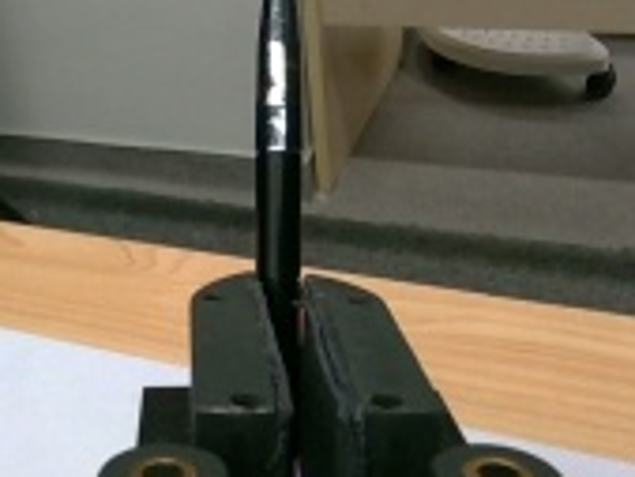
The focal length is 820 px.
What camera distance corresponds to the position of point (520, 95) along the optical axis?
73.20 inches

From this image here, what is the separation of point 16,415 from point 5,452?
1.9cm

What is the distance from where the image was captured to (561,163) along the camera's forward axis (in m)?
1.627

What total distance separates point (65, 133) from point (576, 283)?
3.264ft

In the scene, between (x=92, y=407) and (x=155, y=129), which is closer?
(x=92, y=407)

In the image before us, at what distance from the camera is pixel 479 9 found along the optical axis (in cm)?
132.1

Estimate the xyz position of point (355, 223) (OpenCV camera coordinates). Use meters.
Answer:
(0.063, -0.025, 1.511)

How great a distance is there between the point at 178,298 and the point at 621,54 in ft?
5.938

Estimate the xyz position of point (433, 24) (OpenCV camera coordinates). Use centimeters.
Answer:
(17.7, -33.6, 135.0)

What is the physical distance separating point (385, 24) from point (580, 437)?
1.139 metres

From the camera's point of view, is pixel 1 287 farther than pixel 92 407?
Yes

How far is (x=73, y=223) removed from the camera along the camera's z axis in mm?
1550

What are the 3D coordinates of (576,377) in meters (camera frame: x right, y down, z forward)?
(0.100, 0.055, 0.333)

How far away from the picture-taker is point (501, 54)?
1.782 metres

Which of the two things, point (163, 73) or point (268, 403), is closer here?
point (268, 403)

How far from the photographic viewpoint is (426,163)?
1659 mm

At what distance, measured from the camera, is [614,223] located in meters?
1.466

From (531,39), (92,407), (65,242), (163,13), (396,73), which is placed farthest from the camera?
(396,73)

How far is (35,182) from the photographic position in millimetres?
1670

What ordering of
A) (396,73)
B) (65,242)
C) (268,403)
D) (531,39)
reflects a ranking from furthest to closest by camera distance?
(396,73) > (531,39) > (65,242) > (268,403)

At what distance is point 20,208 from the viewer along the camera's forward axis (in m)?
1.605

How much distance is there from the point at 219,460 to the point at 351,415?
0.014 meters

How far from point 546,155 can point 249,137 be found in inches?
22.68
